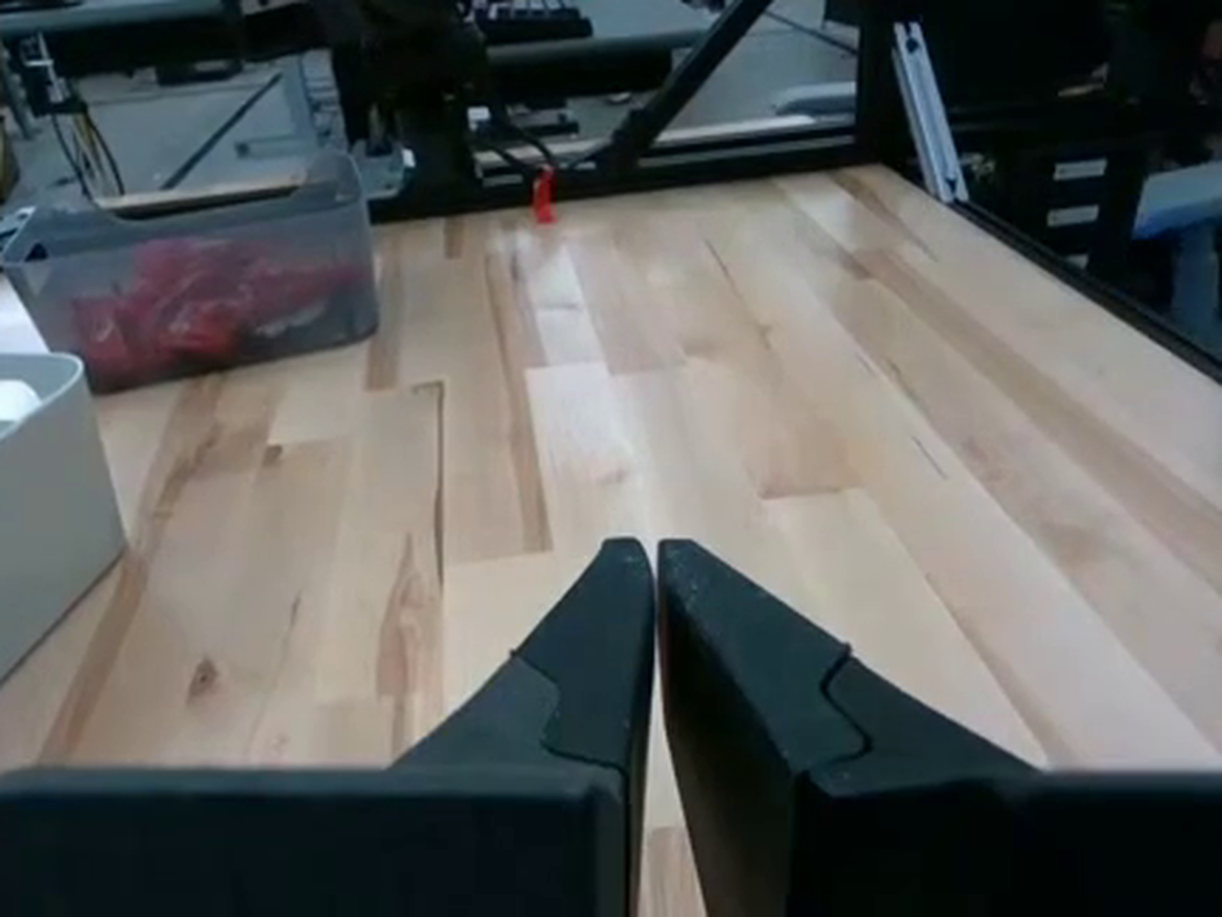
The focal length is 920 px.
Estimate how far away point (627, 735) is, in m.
0.062
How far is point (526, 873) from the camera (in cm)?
3.6
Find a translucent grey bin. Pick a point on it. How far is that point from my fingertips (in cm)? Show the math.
Where the fingertips would meet: at (654, 578), depth ≈ 11.0 cm
Translucent grey bin: at (182, 294), depth ≈ 49.4 cm
Ahead = object depth − fingertip depth = 49.4 − 11.0 = 38.4 cm
Right of the fingertips ≈ -22.0 cm
Down from the fingertips ≈ -8.6 cm
Straight-line distance = √(ahead² + right² + down²) = √(38.4² + (-22.0)² + (-8.6)²) = 45.1 cm
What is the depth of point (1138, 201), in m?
0.799
